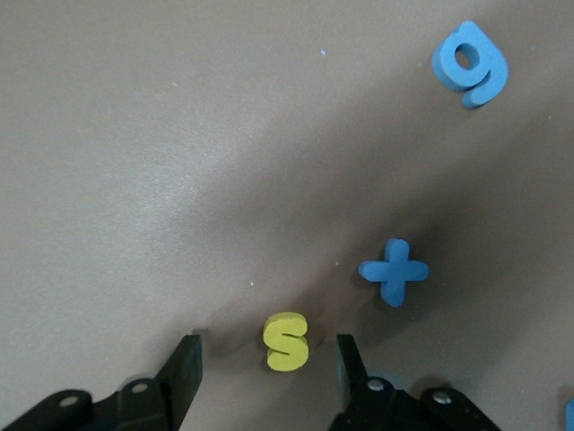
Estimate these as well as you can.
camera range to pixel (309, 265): 15.8 centimetres
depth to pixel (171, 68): 14.9 centimetres
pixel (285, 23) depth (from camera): 15.1 centimetres
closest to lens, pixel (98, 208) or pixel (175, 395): Pixel (175, 395)
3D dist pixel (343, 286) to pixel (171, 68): 12.3 centimetres
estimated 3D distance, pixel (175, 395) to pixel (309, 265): 7.4 centimetres
